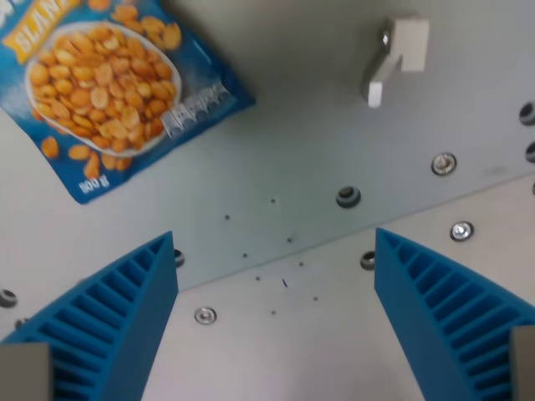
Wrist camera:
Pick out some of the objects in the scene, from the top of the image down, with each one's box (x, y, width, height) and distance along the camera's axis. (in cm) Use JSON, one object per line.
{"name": "blue peanut bag", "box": [0, 0, 253, 203], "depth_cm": 30.2}
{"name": "white metal bracket", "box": [363, 18, 67, 90], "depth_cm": 29.8}
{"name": "silver screw", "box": [431, 152, 26, 24], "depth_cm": 36.1}
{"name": "silver screw", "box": [336, 186, 25, 23], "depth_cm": 37.0}
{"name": "silver screw", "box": [450, 221, 24, 20], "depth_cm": 38.7}
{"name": "silver screw", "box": [174, 249, 11, 19], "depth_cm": 39.0}
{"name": "silver screw", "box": [360, 251, 15, 20], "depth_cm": 39.7}
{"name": "silver screw", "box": [0, 289, 18, 19], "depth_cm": 40.3}
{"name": "silver screw", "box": [194, 307, 23, 18], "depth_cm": 41.7}

